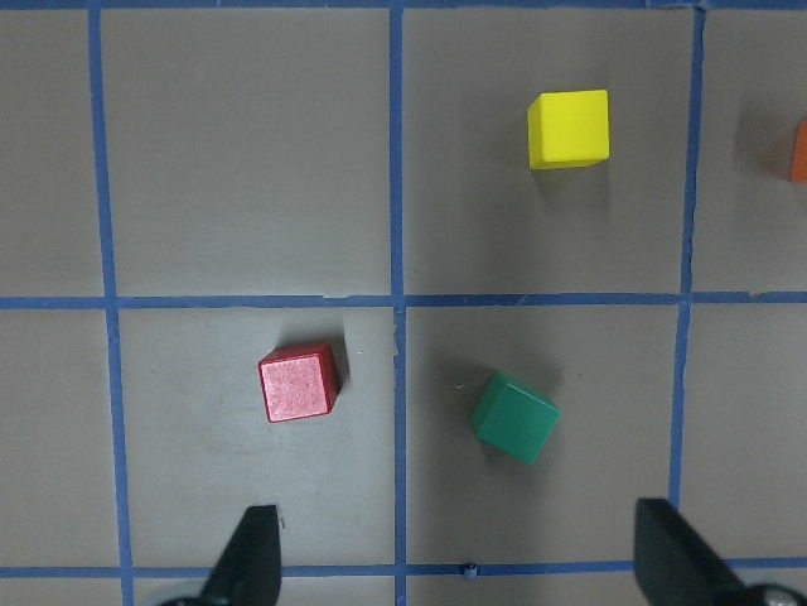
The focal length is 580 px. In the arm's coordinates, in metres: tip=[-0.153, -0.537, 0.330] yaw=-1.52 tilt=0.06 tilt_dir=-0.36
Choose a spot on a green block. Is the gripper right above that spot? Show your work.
Green block: at (513, 419)
Spot straight below the gripper: (416, 349)
Error right in the picture ≈ 0.073 m
Error up in the picture ≈ -0.050 m
Picture right, in the arm's axes = (cos(yaw), sin(yaw)) = (cos(-1.52), sin(-1.52)) = (0.051, -0.999)
Picture up, in the arm's axes = (-sin(yaw), cos(yaw)) = (0.999, 0.051)
Move = error right · picture right + error up · picture up = 0.073 · (0.051, -0.999) + (-0.050) · (0.999, 0.051) = (-0.046, -0.075) m
New position = tip + move = (-0.153, -0.537) + (-0.046, -0.075) = (-0.199, -0.612) m
Length of the move = √((-0.046)² + (-0.075)²) = 0.088 m
Lined up (within 0.02 m)? 0.088 ≥ 0.02, so no
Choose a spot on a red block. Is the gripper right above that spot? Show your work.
Red block: at (298, 375)
Spot straight below the gripper: (416, 349)
Error right in the picture ≈ -0.093 m
Error up in the picture ≈ -0.012 m
Picture right, in the arm's axes = (cos(yaw), sin(yaw)) = (cos(-1.52), sin(-1.52)) = (0.051, -0.999)
Picture up, in the arm's axes = (-sin(yaw), cos(yaw)) = (0.999, 0.051)
Move = error right · picture right + error up · picture up = -0.093 · (0.051, -0.999) + (-0.012) · (0.999, 0.051) = (-0.017, 0.092) m
New position = tip + move = (-0.153, -0.537) + (-0.017, 0.092) = (-0.170, -0.445) m
Length of the move = √((-0.017)² + 0.092²) = 0.094 m
Lined up (within 0.02 m)? 0.094 ≥ 0.02, so no
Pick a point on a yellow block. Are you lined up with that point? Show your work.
Yellow block: at (568, 123)
Spot straight below the gripper: (416, 349)
Error right in the picture ≈ 0.113 m
Error up in the picture ≈ 0.170 m
Picture right, in the arm's axes = (cos(yaw), sin(yaw)) = (cos(-1.52), sin(-1.52)) = (0.051, -0.999)
Picture up, in the arm's axes = (-sin(yaw), cos(yaw)) = (0.999, 0.051)
Move = error right · picture right + error up · picture up = 0.113 · (0.051, -0.999) + 0.170 · (0.999, 0.051) = (0.176, -0.104) m
New position = tip + move = (-0.153, -0.537) + (0.176, -0.104) = (0.023, -0.641) m
Length of the move = √(0.176² + (-0.104)²) = 0.204 m
Lined up (within 0.02 m)? 0.204 ≥ 0.02, so no
